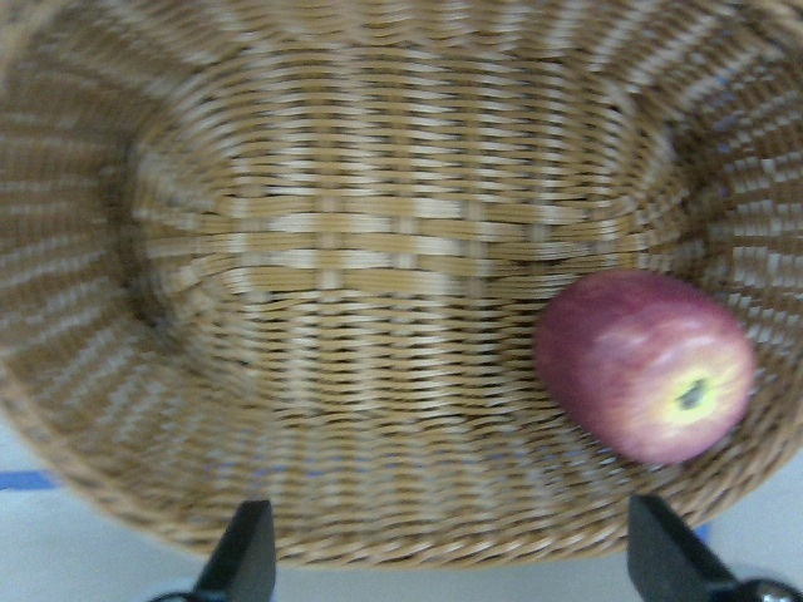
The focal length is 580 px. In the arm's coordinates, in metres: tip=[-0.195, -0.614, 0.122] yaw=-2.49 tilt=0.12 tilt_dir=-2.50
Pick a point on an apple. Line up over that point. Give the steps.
Apple: at (643, 358)
Going straight down, the gripper lands at: (398, 394)
Error right in the image ≈ 0.085 m
Error up in the image ≈ 0.028 m
Image right, in the arm's axes = (cos(yaw), sin(yaw)) = (cos(-2.49), sin(-2.49)) = (-0.795, -0.606)
Image up, in the arm's axes = (-sin(yaw), cos(yaw)) = (0.606, -0.795)
Move = error right × image right + error up × image up = 0.085 × (-0.795, -0.606) + 0.028 × (0.606, -0.795) = (-0.051, -0.074) m
Target = tip + move = (-0.195, -0.614) + (-0.051, -0.074) = (-0.246, -0.688) m
Distance to move = √((-0.051)² + (-0.074)²) = 0.090 m
Lined up to begin with (within 0.02 m)? 0.090 ≥ 0.02, so no
